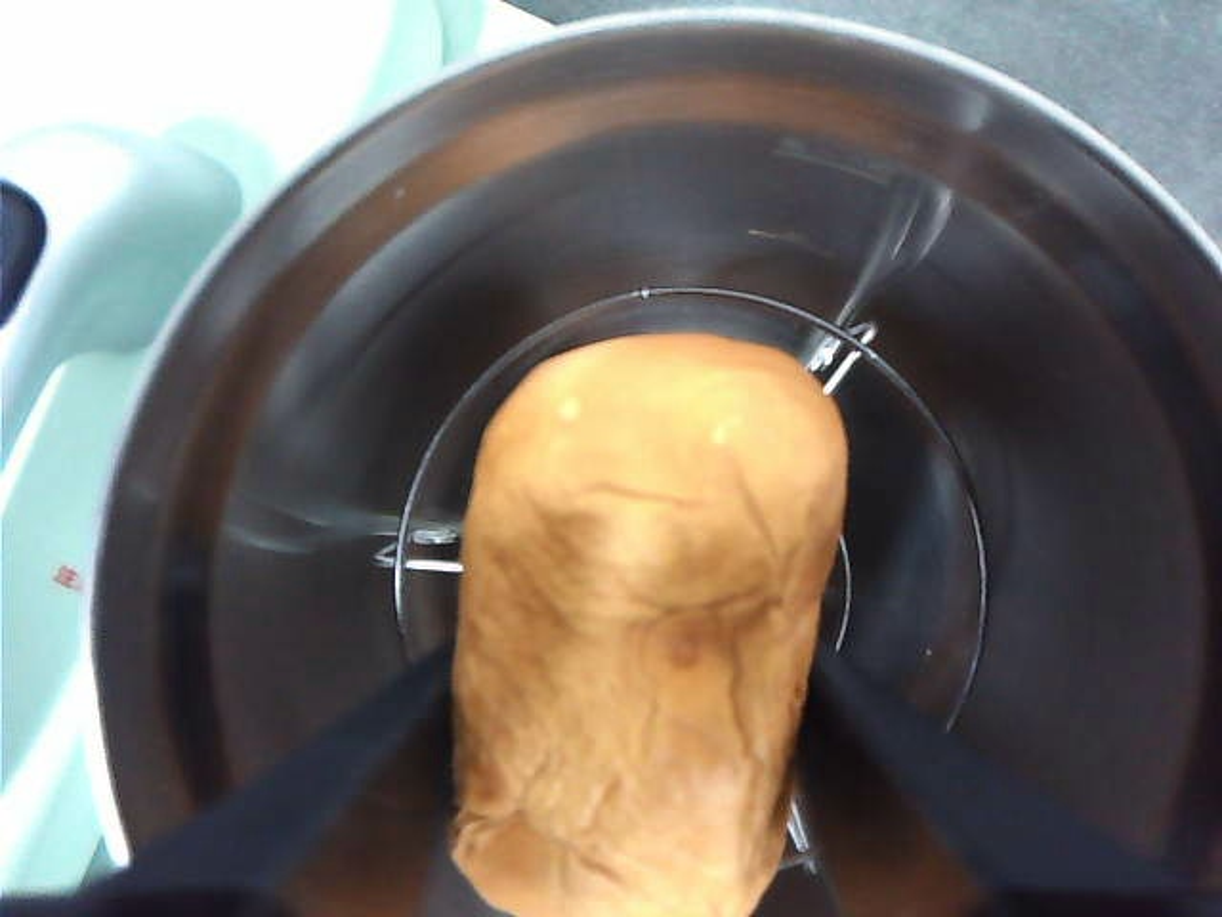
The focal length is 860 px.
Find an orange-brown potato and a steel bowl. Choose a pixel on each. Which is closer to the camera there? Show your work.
Orange-brown potato: at (652, 612), depth ≈ 9.1 cm
Steel bowl: at (287, 383), depth ≈ 11.4 cm
Comparison: 9.1 < 11.4
Answer: orange-brown potato
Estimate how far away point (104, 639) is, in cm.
10.3
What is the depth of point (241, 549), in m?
0.118
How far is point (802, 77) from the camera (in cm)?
10.2
